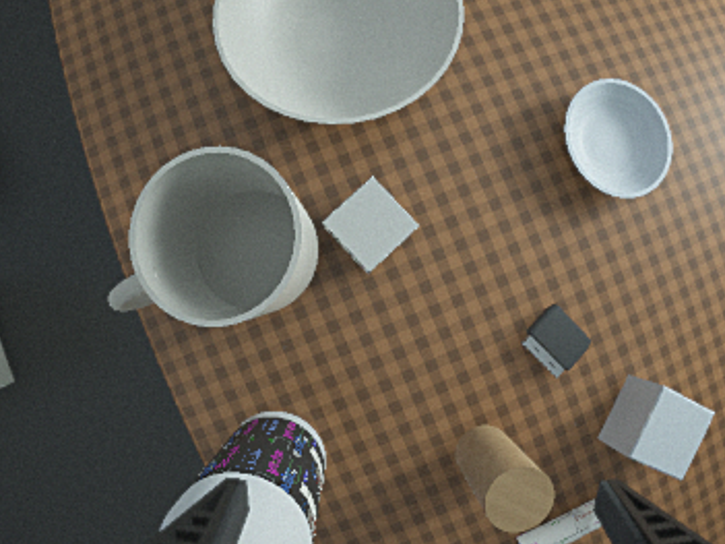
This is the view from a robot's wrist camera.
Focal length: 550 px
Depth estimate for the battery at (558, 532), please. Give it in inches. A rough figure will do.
13 in

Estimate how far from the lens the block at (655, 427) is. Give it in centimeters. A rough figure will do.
30 cm

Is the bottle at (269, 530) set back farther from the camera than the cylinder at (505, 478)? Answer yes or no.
no

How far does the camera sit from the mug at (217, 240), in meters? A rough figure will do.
0.35 m

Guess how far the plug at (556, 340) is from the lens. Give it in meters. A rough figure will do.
0.34 m

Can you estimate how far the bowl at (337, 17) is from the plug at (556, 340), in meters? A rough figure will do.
0.27 m

